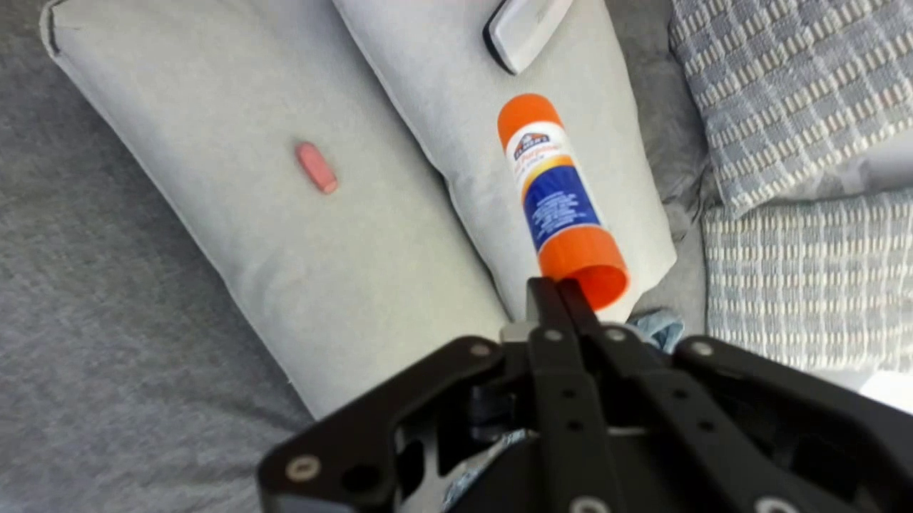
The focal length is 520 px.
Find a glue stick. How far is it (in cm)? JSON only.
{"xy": [554, 192], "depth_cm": 18.7}
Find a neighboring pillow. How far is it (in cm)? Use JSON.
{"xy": [342, 271], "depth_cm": 62.2}
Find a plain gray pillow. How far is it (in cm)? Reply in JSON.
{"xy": [467, 135], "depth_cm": 59.0}
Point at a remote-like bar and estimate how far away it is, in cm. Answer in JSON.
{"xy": [527, 32], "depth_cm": 53.6}
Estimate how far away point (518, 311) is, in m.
0.80
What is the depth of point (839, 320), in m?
1.18
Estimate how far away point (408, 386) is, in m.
0.11
